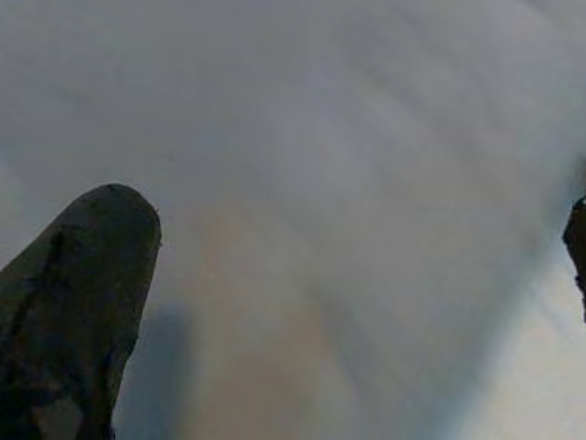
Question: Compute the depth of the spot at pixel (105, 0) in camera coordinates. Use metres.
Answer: The spot at pixel (105, 0) has a depth from the camera of 0.197 metres.

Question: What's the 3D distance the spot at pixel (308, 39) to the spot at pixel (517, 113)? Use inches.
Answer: The vector from the spot at pixel (308, 39) to the spot at pixel (517, 113) has a length of 3.1 inches.

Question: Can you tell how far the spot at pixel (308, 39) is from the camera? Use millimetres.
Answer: In this image, the depth of the spot at pixel (308, 39) is roughly 186 millimetres.

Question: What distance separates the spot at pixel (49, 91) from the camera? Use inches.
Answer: The camera is separated from the spot at pixel (49, 91) by 6.7 inches.

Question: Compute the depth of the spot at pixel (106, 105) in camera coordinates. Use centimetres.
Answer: Measured from the camera, the spot at pixel (106, 105) is 16.6 centimetres away.

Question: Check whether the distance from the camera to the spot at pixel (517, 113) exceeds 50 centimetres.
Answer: No

